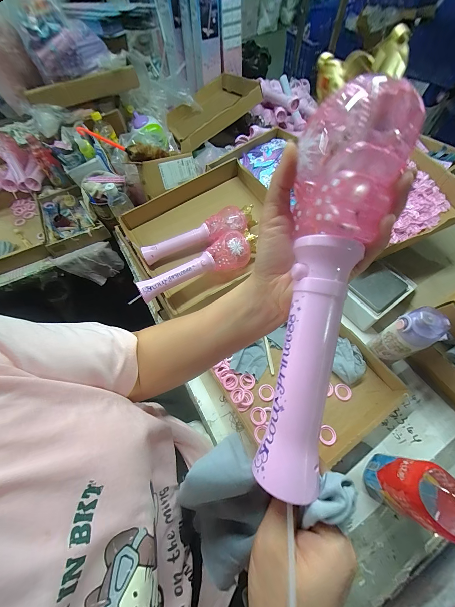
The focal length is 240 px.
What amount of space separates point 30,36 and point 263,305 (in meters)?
1.030

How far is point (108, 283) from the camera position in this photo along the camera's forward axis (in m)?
0.956

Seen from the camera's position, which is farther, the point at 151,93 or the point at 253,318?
the point at 151,93

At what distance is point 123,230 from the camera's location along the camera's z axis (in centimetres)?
71.0

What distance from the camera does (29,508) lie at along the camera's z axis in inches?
5.42

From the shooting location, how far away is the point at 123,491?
0.178 m

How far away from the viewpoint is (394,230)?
26.56 inches

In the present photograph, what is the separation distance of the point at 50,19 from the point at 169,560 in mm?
1208

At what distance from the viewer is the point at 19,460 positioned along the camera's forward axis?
0.470 feet

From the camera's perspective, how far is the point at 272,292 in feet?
0.664

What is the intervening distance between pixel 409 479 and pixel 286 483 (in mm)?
363

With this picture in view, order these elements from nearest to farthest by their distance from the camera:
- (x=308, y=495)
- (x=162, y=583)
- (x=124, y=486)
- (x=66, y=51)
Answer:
(x=308, y=495)
(x=124, y=486)
(x=162, y=583)
(x=66, y=51)

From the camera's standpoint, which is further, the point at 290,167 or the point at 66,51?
the point at 66,51

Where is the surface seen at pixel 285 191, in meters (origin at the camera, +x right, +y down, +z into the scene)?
(0.046, -0.090, 0.190)

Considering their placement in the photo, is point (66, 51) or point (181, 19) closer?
point (66, 51)

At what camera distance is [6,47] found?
0.713m

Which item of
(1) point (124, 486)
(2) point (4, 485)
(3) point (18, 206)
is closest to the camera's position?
(2) point (4, 485)

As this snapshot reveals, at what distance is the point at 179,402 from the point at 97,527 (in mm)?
390

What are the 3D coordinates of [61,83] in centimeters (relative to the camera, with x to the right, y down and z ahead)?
(-52.4, -69.5, 74.8)

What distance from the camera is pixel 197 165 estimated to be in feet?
2.983

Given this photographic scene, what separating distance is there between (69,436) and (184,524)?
6.88 inches

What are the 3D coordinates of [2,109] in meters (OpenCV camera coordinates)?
(-1.179, -1.015, 1.239)

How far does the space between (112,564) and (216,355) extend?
167 millimetres
